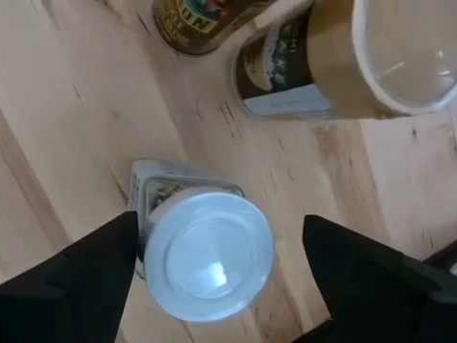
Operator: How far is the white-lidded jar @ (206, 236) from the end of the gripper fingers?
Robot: 0.5 inches
